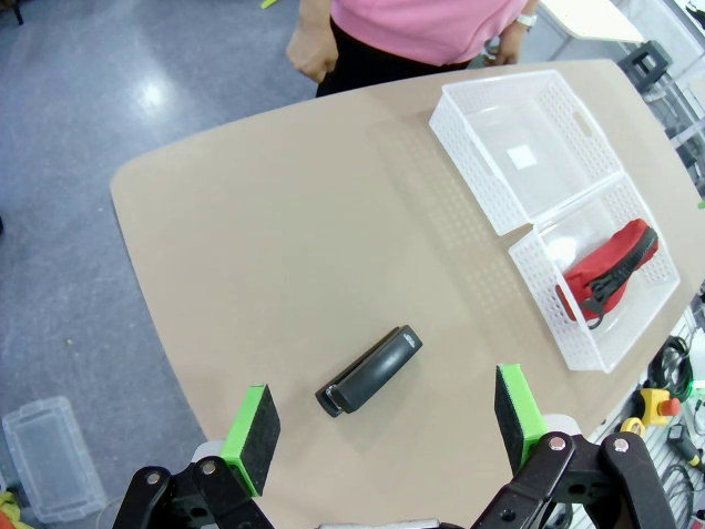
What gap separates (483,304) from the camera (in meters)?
0.488

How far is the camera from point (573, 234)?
0.570 meters

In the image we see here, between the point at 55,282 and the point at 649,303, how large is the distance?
162.6cm

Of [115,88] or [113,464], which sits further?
[115,88]

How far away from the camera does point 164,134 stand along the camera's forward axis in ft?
4.672

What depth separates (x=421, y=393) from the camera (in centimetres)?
43.1

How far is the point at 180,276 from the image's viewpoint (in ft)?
1.323

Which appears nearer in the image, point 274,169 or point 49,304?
point 274,169

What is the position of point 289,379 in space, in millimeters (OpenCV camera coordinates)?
(-65, 119, 400)

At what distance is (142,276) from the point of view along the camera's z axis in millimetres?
392

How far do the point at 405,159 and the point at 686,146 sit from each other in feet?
7.678

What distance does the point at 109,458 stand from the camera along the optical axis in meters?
1.003

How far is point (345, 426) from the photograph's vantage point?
0.399 meters

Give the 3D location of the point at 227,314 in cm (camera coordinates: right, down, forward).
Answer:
(-13.0, 5.2, 40.5)

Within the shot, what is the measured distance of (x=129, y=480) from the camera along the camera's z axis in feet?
3.276

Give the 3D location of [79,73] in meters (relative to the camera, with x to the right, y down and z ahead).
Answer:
(-1.270, -0.894, 1.413)

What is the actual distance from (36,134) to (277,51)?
1.170m

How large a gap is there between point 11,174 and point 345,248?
5.277 feet

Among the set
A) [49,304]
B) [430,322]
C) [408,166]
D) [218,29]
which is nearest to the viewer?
[430,322]

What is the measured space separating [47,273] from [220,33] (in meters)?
1.336

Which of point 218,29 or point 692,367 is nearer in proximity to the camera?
point 692,367

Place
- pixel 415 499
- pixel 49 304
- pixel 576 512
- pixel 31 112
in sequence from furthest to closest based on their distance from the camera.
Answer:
1. pixel 31 112
2. pixel 49 304
3. pixel 576 512
4. pixel 415 499

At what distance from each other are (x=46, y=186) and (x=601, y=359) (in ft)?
5.752
